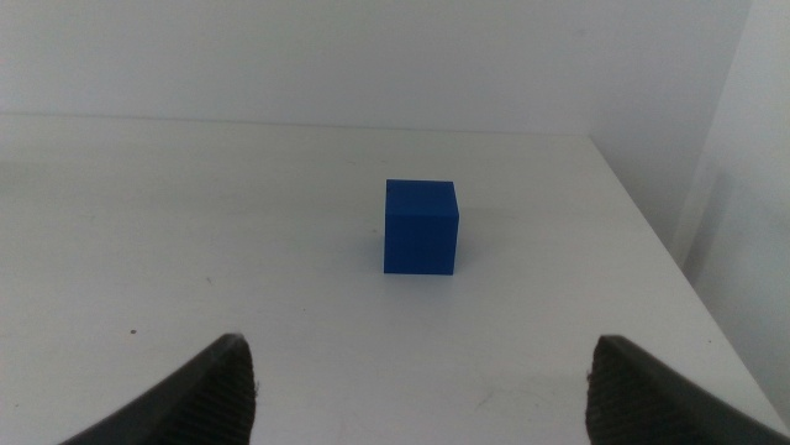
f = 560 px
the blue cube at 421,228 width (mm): 50
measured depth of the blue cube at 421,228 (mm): 380
